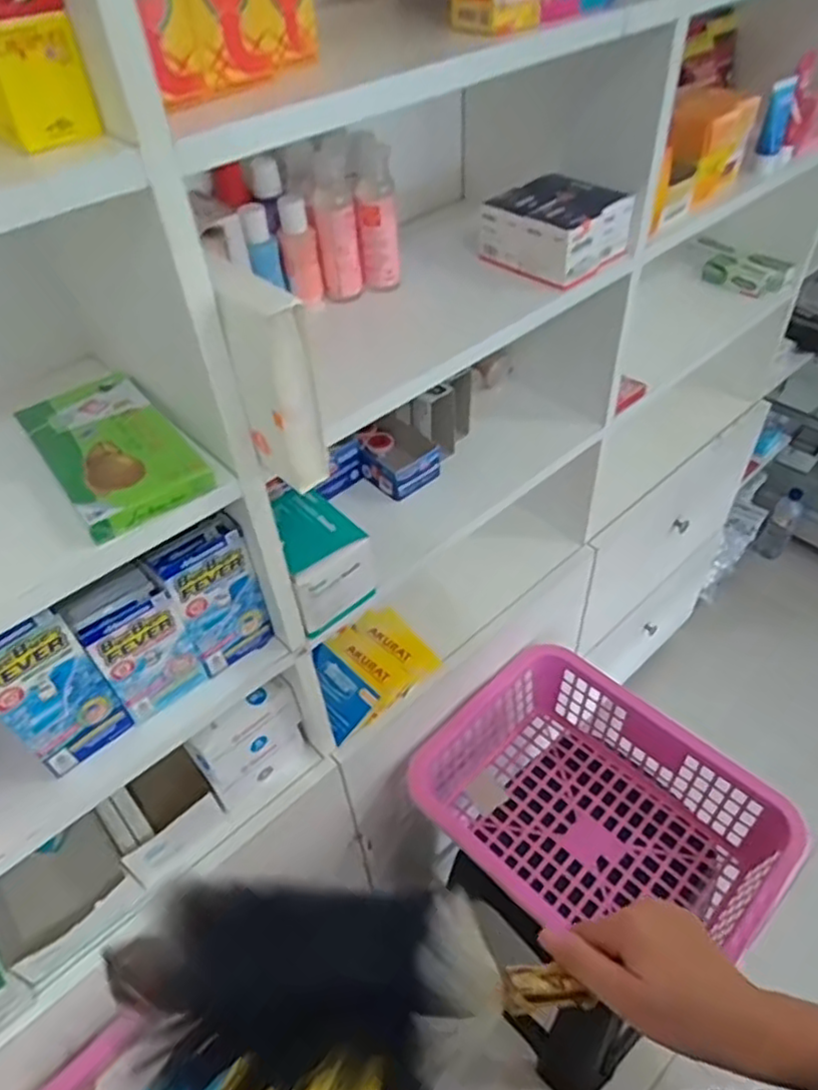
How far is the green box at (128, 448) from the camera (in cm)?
52.4
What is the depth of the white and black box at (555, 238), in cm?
71.0
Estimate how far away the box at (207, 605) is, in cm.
61.5
